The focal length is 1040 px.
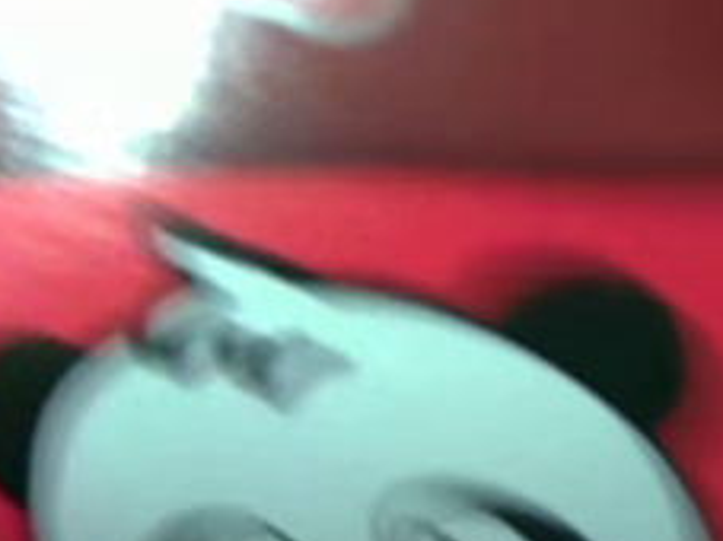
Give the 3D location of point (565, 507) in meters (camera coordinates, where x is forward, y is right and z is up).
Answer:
(0.055, 0.011, -0.012)

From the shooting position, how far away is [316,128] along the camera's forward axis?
5.1cm

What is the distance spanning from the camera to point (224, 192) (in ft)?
0.18

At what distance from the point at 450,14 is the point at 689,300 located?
0.059 feet

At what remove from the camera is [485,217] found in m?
0.05

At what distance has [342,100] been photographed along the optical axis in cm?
5.0

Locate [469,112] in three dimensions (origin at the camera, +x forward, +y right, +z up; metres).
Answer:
(0.049, 0.005, 0.007)

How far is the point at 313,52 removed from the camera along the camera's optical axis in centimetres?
5.0

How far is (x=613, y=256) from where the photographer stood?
4.9 centimetres

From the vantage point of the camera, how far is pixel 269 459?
0.194 feet

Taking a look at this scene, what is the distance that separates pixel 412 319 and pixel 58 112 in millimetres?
20

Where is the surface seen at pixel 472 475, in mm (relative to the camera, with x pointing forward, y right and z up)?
(56, 6, -11)

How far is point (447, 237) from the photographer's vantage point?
0.05 meters

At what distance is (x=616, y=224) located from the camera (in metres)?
0.05

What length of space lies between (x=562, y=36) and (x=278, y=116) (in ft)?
0.05

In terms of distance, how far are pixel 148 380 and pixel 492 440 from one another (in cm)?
1.9
